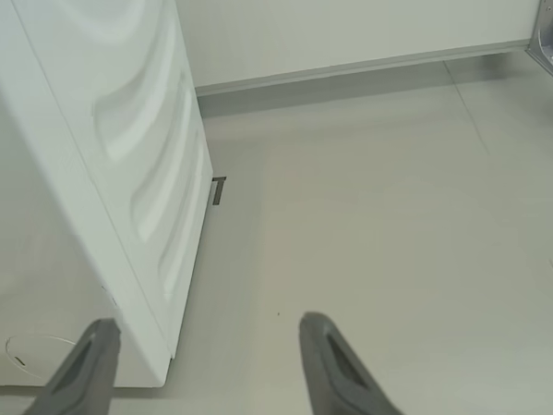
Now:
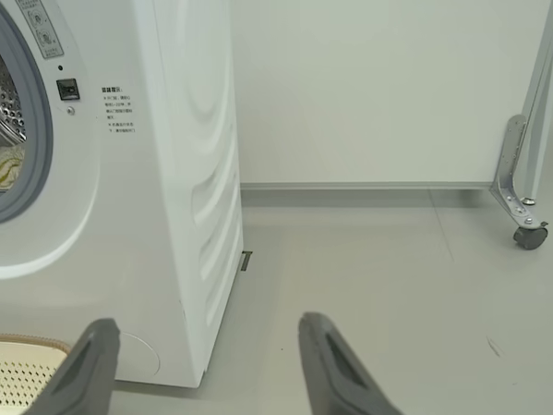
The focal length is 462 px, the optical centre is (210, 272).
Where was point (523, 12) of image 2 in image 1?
out of view
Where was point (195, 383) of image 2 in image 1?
[157, 380]
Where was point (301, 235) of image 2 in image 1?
[287, 145]
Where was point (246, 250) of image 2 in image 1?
[218, 175]
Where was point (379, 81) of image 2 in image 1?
out of view
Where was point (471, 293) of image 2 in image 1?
[519, 196]
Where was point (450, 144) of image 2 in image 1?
out of view
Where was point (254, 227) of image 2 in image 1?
[224, 143]
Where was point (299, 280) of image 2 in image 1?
[290, 208]
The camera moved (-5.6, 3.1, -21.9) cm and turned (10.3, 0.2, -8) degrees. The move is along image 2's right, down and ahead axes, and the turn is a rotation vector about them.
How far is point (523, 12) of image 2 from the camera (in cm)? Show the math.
Same point in image 1: out of view, so can't triangulate
Depth ≈ 87.9 cm
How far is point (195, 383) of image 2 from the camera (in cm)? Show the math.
Same point in image 1: (157, 380)
Lens distortion: small
Corrected for the turn = (157, 380) rotated by (-10.3, -0.2, 8) degrees = (131, 463)
Parallax in y = 463 − 383 = 80 px
Pixels from centre = 463 − 272 = 191 px
Depth = (focal length × move down − pixels from centre × move ahead) ÷ parallax = (462 × 3.1 − 191 × (-21.9)) ÷ 80 = (1432.2 − (-4182.9)) ÷ 80 = 5615.1 ÷ 80 = 70.2 cm
